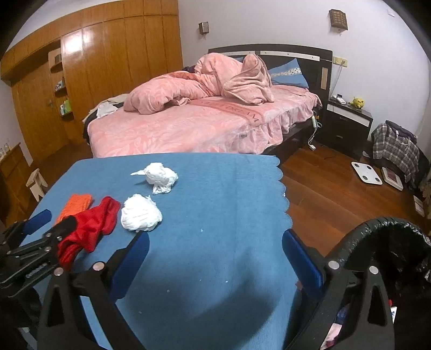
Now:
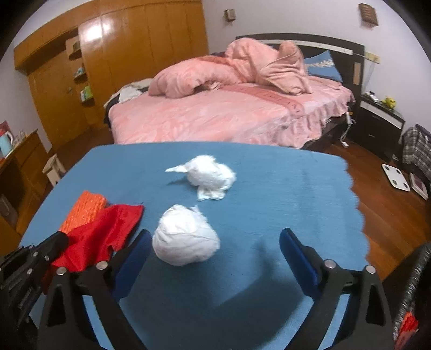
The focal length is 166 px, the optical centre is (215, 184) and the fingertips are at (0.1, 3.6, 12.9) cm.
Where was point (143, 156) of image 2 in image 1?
[117, 166]
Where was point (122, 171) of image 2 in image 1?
[102, 178]
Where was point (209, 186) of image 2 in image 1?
[159, 183]
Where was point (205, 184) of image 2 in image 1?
[156, 182]
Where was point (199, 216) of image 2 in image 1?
[150, 201]
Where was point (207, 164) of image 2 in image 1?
[157, 167]
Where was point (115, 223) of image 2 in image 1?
[104, 212]
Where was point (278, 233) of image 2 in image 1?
[205, 211]
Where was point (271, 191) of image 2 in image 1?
[205, 185]
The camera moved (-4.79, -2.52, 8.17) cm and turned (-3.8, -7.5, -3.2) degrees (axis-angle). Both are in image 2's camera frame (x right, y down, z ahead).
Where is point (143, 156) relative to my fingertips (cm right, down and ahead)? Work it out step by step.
In image 1: (117, 166)
Lens distortion: too large to triangulate
Depth by eye: about 28.1 cm
Right of the camera: about -13.2 cm
Down from the camera: about -5.0 cm
Offset = (right, down, depth) - fingertips = (-13.2, -5.0, 28.1) - (0.1, 3.6, 12.9) = (-13.3, -8.6, 15.2) cm
If I closed now, would that point be between the fingertips? no
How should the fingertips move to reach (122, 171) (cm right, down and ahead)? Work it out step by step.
In image 1: (102, 178)
Lens distortion: too large to triangulate
Depth by eye: about 25.9 cm
Right of the camera: about -16.4 cm
Down from the camera: about -2.2 cm
Offset = (right, down, depth) - fingertips = (-16.4, -2.2, 25.9) - (0.1, 3.6, 12.9) = (-16.5, -5.8, 13.0) cm
If I closed now, would that point be between the fingertips? no
